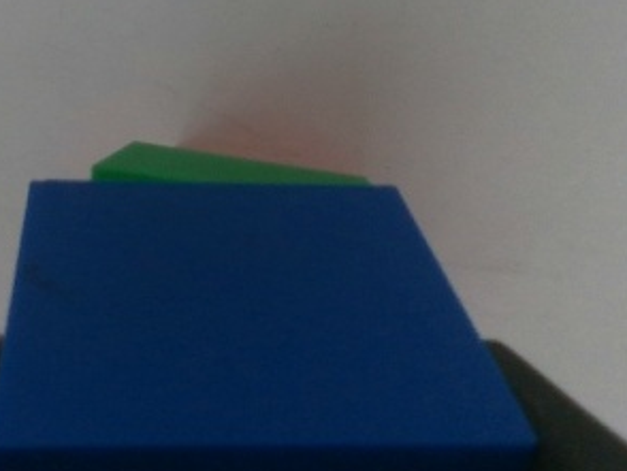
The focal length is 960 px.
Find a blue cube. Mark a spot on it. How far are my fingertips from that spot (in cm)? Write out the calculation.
Where the fingertips would meet: pixel (229, 408), depth ~ 11.9 cm
Blue cube: pixel (252, 388), depth ~ 10.8 cm
Ahead = object depth - fingertip depth = 10.8 - 11.9 = -1.1 cm
Right of the fingertips ~ 0.2 cm
Down from the fingertips ~ -0.5 cm
Distance = sqrt(ahead**2 + right**2 + down**2) = sqrt((-1.1)**2 + 0.2**2 + (-0.5)**2) = 1.2 cm
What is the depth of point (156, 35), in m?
0.250
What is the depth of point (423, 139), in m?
0.249
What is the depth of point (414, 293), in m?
0.126
